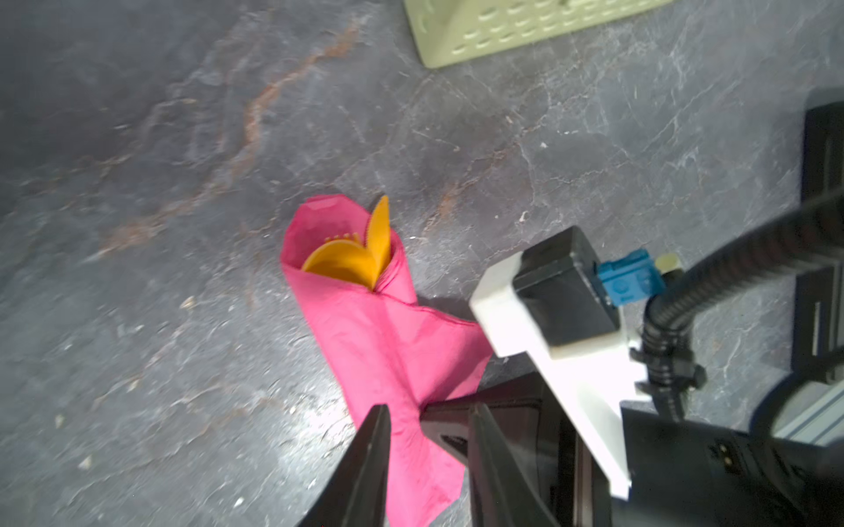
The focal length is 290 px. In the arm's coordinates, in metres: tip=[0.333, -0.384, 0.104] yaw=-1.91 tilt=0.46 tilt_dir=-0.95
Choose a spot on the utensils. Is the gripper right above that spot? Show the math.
Utensils: at (352, 265)
Spot straight below the gripper: (387, 337)
Error right in the picture: about -0.018 m
Error up in the picture: about 0.039 m
Picture right, in the arm's axes = (cos(yaw), sin(yaw)) = (cos(-1.91), sin(-1.91)) = (-0.333, -0.943)
Picture up, in the arm's axes = (-sin(yaw), cos(yaw)) = (0.943, -0.333)
Move = error right * picture right + error up * picture up = -0.018 * (-0.333, -0.943) + 0.039 * (0.943, -0.333) = (0.043, 0.004) m
New position = tip + move = (0.333, -0.384) + (0.043, 0.004) = (0.376, -0.380) m
Length of the move = sqrt(0.043^2 + 0.004^2) = 0.043 m
Lined up (within 0.02 m)? 0.043 >= 0.02, so no
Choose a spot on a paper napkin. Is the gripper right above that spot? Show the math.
Paper napkin: at (379, 347)
Spot straight below the gripper: (387, 337)
Error right in the picture: about -0.005 m
Error up in the picture: about -0.004 m
Picture right, in the arm's axes = (cos(yaw), sin(yaw)) = (cos(-1.91), sin(-1.91)) = (-0.333, -0.943)
Picture up, in the arm's axes = (-sin(yaw), cos(yaw)) = (0.943, -0.333)
Move = error right * picture right + error up * picture up = -0.005 * (-0.333, -0.943) + (-0.004) * (0.943, -0.333) = (-0.002, 0.006) m
New position = tip + move = (0.333, -0.384) + (-0.002, 0.006) = (0.331, -0.378) m
Length of the move = sqrt((-0.002)^2 + 0.006^2) = 0.006 m
Lined up (within 0.02 m)? 0.006 < 0.02, so yes
